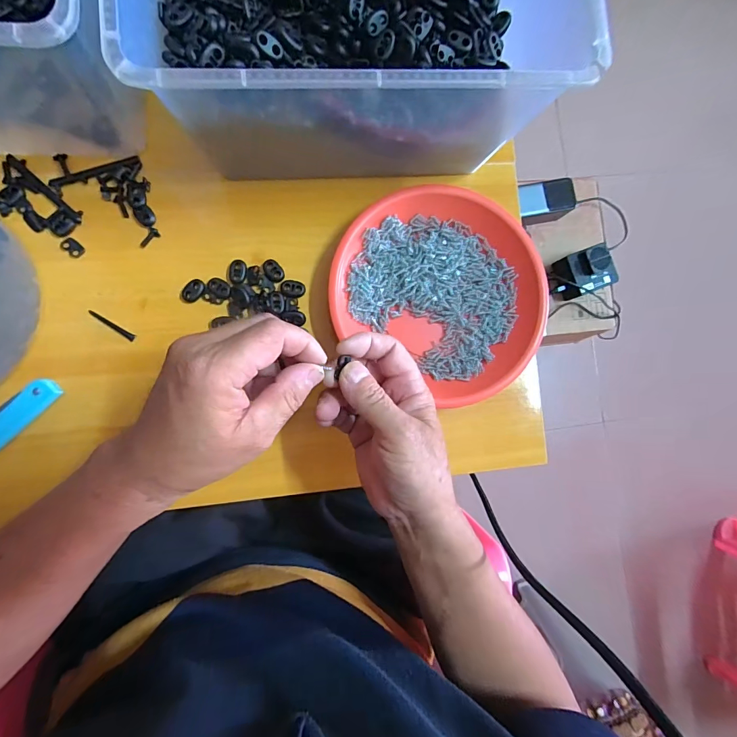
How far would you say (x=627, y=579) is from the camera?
0.92 meters

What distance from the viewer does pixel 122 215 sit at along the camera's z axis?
0.34 metres

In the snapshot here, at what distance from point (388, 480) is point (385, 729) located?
0.441ft

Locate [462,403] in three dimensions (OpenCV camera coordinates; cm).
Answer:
(8.3, 3.1, 34.1)

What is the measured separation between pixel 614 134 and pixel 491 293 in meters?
1.96

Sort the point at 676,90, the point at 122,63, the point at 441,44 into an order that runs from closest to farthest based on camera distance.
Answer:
the point at 122,63 < the point at 441,44 < the point at 676,90

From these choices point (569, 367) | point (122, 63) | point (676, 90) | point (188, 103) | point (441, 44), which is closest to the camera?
point (122, 63)

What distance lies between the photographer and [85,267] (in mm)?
335

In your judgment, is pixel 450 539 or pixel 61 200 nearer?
pixel 450 539

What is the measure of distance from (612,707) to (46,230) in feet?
3.04

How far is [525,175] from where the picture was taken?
1032mm

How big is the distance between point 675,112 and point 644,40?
0.956ft

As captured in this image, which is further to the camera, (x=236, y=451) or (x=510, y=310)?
(x=510, y=310)

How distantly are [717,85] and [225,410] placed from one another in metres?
2.00

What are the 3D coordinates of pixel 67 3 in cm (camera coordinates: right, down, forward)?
(-16.1, -19.6, 20.7)

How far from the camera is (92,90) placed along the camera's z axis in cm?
27.5

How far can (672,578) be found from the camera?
0.93 metres

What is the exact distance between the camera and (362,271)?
34.5cm

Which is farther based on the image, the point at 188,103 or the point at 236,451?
the point at 188,103

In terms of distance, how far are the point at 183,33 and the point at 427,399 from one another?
0.30 m

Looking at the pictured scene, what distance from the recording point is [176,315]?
340mm

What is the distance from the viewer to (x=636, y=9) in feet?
4.72

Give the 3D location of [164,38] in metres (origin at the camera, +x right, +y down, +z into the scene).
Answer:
(-0.138, -0.223, 0.261)
